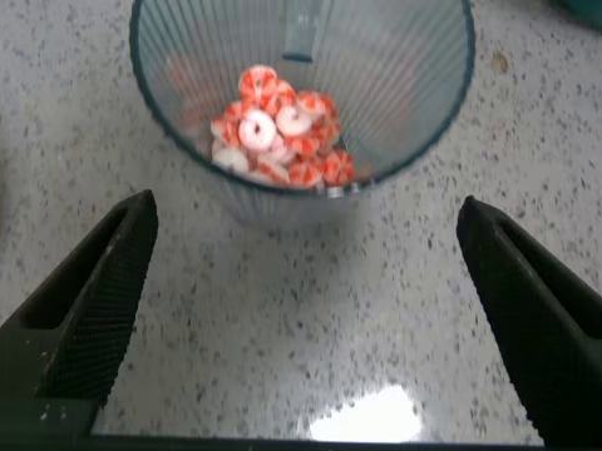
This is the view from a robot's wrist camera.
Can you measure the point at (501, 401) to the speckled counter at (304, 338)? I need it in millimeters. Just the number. 96
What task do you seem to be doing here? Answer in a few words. Probably picking up or moving a container
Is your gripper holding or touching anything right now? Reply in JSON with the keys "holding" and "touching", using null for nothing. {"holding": null, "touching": null}
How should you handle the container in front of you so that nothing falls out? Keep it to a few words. Keep it upright and move slowly
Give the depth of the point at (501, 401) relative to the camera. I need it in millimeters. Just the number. 194
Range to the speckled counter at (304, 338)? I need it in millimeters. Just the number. 189
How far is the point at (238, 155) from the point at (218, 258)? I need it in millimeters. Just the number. 53
